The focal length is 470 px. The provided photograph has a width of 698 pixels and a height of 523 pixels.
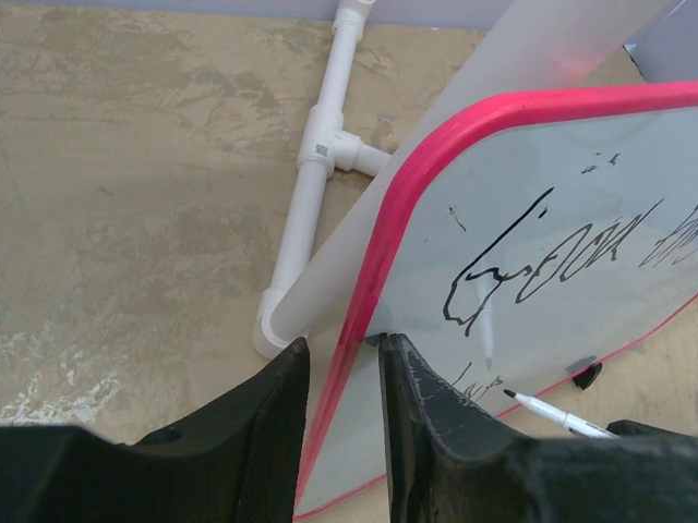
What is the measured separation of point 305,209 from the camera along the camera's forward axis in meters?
0.391

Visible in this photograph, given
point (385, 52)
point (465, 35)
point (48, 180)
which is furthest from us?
point (465, 35)

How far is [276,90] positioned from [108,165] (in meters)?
0.173

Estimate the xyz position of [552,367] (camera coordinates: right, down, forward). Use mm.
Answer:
(145, 76, 324)

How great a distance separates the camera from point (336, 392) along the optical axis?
16.7cm

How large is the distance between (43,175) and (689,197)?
1.326ft

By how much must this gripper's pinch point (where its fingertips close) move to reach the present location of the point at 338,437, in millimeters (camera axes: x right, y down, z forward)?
(-5, 52, 59)

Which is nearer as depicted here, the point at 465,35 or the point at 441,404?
the point at 441,404

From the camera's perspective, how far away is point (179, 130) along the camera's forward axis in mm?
408

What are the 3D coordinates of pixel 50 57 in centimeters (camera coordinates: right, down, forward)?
(-24.4, -16.7, 39.6)

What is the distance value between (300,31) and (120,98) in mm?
209

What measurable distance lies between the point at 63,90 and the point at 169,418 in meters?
0.275

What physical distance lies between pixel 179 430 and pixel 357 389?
105mm

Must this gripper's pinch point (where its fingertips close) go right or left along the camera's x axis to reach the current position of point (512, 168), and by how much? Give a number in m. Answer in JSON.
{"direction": "right", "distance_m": 0.039}

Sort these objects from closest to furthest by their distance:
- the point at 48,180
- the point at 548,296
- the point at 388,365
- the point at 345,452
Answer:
the point at 388,365, the point at 548,296, the point at 345,452, the point at 48,180

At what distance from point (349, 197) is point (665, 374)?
40.0cm

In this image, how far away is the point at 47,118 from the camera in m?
0.374

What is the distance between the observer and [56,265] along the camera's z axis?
0.332 m

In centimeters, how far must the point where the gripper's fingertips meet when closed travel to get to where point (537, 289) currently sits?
8.5

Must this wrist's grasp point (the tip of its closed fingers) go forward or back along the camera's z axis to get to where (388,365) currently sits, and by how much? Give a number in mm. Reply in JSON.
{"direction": "back", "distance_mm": 28}

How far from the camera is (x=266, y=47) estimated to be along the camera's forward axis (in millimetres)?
482

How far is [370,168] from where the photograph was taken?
0.443m

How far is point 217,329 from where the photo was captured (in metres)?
0.350

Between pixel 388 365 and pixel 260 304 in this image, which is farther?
pixel 260 304

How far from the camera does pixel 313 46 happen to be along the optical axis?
19.94 inches

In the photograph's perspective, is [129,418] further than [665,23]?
No

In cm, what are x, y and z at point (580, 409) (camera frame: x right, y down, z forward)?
(22.2, 14.2, 43.3)
